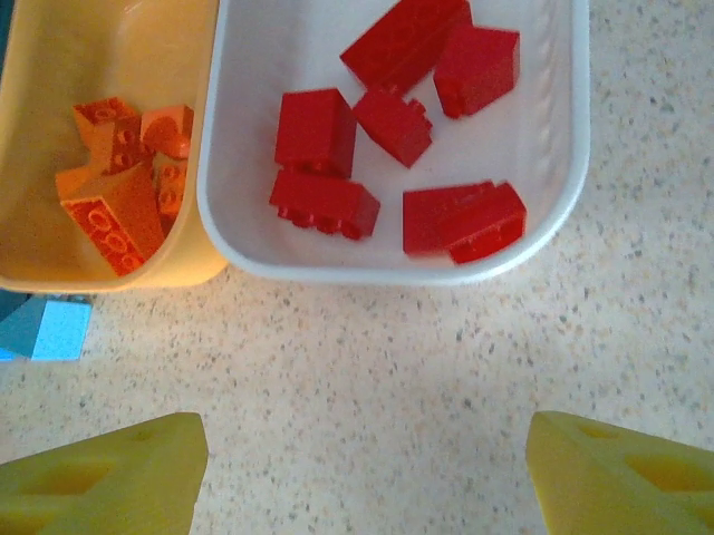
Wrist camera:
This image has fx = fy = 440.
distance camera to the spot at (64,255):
12 in
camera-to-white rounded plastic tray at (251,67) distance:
9 in
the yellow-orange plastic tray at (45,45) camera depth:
11 in
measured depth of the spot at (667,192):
8 in
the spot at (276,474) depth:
9 in
